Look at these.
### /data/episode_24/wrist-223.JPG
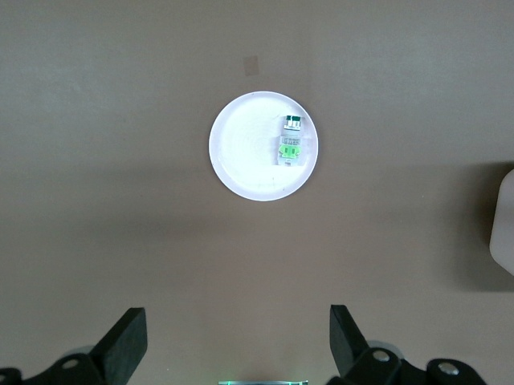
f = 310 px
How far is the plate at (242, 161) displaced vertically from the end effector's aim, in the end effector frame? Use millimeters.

up 89 millimetres

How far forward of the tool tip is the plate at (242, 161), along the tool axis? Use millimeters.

392 millimetres

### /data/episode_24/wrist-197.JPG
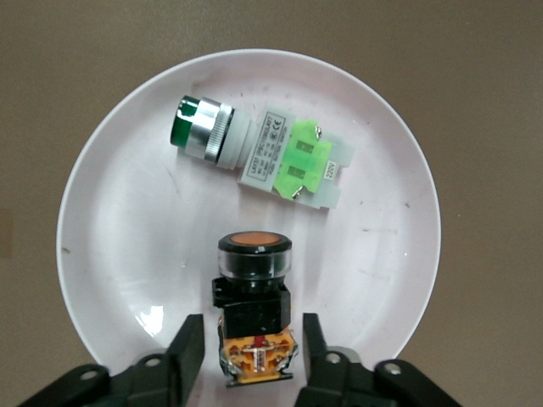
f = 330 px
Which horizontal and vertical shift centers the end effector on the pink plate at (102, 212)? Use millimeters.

left 71 millimetres, then up 60 millimetres

